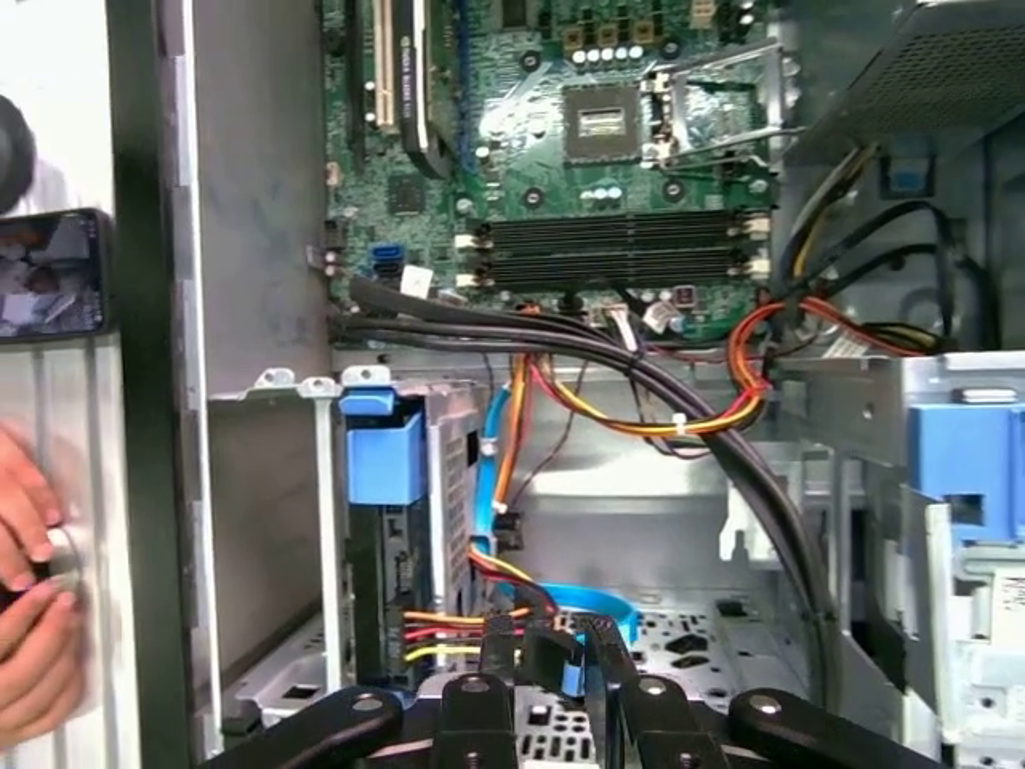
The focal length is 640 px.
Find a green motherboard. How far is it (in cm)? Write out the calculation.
Location: (532, 151)
Endpoints: (327, 172), (767, 172)
Apparent size = 767 − 327 = 440 px
Physical size ≈ 24.4 cm
Distance = focal length × physical size ÷ apparent size = 640 × 24.4 ÷ 440 = 35.5 cm
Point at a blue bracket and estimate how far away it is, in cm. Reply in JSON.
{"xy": [966, 449], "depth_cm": 17.8}
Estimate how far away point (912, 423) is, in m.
0.186
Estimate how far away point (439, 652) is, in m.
0.218
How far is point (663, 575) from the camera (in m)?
0.364
